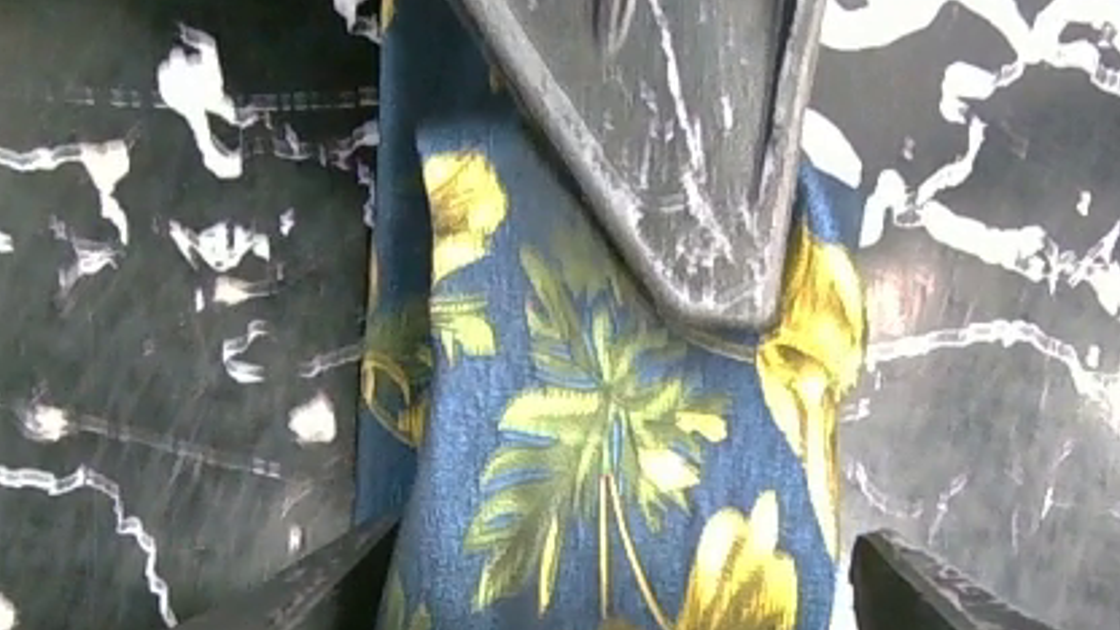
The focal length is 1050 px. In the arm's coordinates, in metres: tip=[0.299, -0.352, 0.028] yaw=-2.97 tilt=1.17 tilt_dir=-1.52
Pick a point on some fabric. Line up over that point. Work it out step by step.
Fabric: pixel (609, 477)
Where the gripper would land: (625, 555)
Error right in the picture ≈ -0.013 m
Error up in the picture ≈ 0.002 m
Picture right, in the arm's axes = (cos(yaw), sin(yaw)) = (cos(-2.97), sin(-2.97)) = (-0.985, -0.171)
Picture up, in the arm's axes = (-sin(yaw), cos(yaw)) = (0.171, -0.985)
Move = error right * picture right + error up * picture up = -0.013 * (-0.985, -0.171) + 0.002 * (0.171, -0.985) = (0.013, 0.000) m
Target = tip + move = (0.299, -0.352) + (0.013, 0.000) = (0.312, -0.352) m
Distance to move = sqrt(0.013^2 + 0.000^2) = 0.013 m
Lined up already (within 0.02 m)? 0.013 < 0.02, so yes
